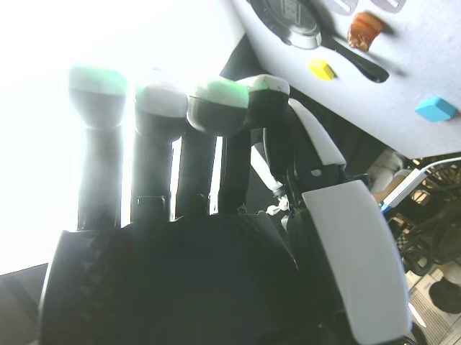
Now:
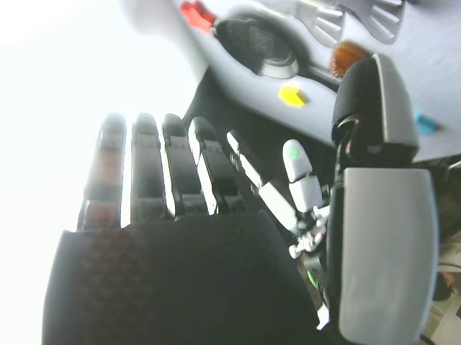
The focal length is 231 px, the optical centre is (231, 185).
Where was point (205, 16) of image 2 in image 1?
out of view
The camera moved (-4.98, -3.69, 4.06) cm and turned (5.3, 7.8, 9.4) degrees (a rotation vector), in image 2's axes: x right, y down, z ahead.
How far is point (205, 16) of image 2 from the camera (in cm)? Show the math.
In image 1: out of view, so can't triangulate
Depth by eye ≈ 38.2 cm
